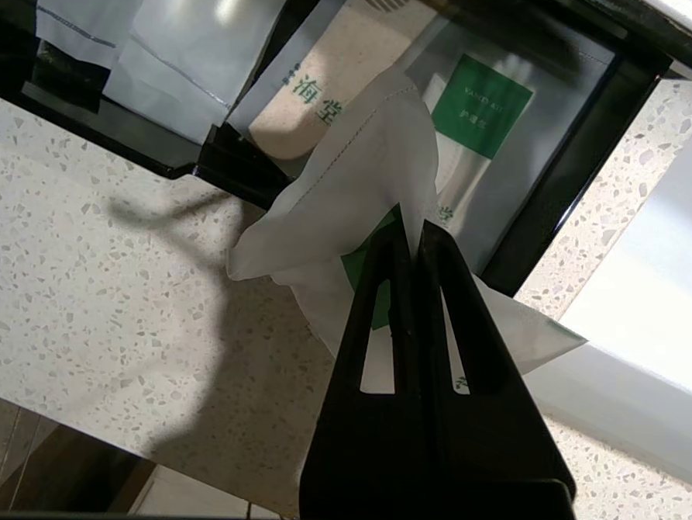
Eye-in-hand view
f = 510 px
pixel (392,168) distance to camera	0.130 m
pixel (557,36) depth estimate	0.176 m
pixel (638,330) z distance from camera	0.375 m
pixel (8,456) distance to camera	0.656 m
